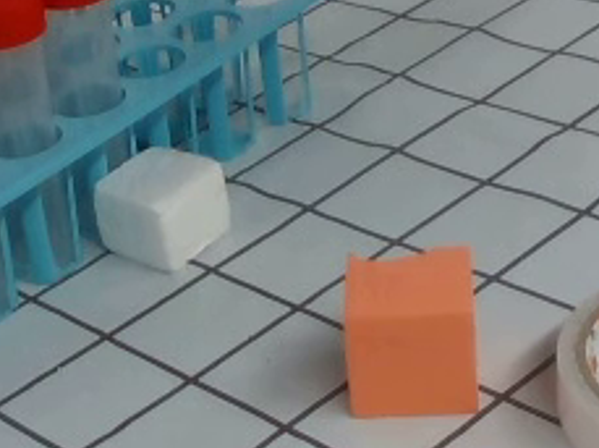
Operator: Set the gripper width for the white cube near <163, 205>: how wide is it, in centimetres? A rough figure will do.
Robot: 5 centimetres
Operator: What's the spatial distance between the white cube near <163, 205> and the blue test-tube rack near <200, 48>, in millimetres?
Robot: 81 millimetres
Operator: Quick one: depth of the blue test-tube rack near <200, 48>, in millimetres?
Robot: 595 millimetres
